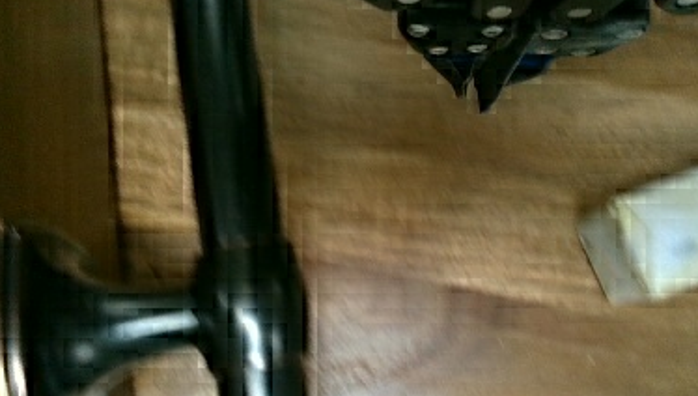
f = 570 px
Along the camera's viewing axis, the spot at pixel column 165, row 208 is 0.21 meters out.
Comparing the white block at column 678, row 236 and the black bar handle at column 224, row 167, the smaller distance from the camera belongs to the black bar handle.
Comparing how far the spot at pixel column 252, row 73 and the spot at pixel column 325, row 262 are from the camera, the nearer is the spot at pixel column 252, row 73.
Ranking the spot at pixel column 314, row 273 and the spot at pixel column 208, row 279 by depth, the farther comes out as the spot at pixel column 314, row 273.
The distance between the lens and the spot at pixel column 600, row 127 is 0.22 meters.
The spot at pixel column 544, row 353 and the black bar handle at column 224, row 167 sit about 0.13 meters from each other.
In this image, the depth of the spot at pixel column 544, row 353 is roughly 0.20 meters.
